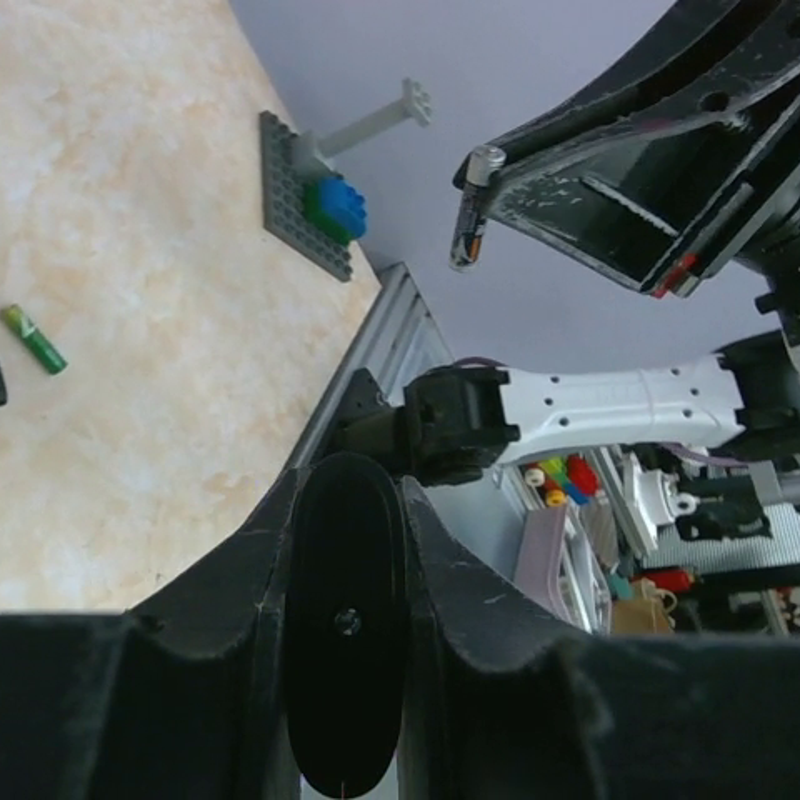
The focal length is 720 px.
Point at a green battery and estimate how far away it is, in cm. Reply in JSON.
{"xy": [24, 325], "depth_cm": 39.0}
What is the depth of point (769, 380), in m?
0.56
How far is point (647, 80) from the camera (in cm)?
23.8
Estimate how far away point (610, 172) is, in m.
0.24
